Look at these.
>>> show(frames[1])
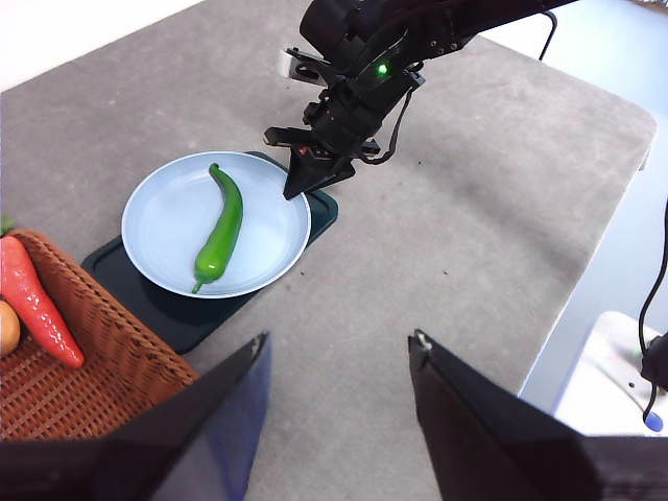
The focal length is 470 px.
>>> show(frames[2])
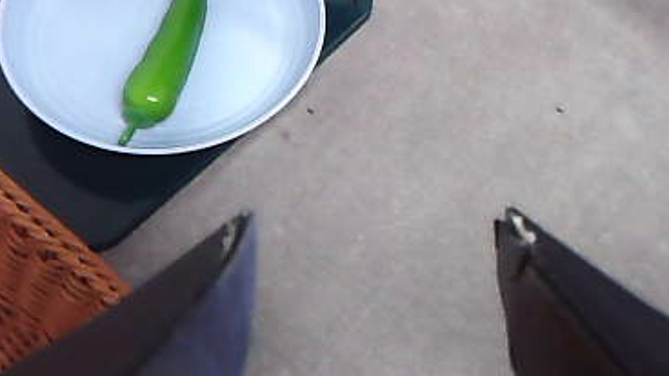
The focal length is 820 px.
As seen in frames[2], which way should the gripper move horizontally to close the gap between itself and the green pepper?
Left.

